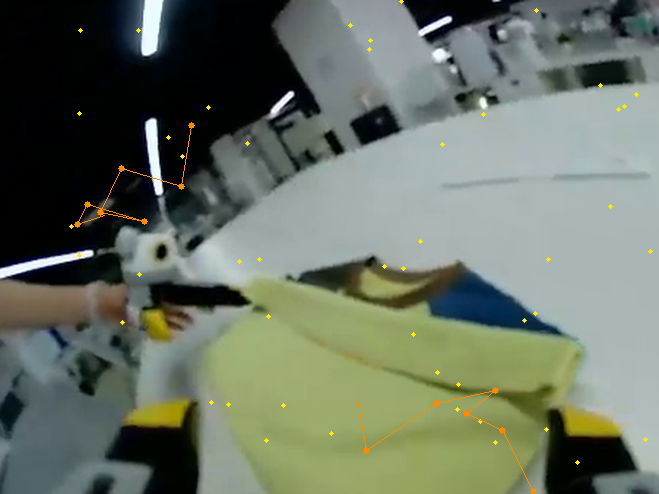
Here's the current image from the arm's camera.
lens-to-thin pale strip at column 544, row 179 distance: 29.3 centimetres
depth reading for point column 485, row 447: 10.8 centimetres
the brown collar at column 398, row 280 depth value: 27.7 centimetres
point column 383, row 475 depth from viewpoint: 12.6 centimetres
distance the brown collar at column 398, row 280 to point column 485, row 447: 18.1 centimetres
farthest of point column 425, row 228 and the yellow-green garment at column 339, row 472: Point column 425, row 228
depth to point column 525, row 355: 12.5 centimetres
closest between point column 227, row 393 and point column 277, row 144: Point column 227, row 393
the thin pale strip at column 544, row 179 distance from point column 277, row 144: 653.7 centimetres
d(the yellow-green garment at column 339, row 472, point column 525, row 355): 12.2 centimetres
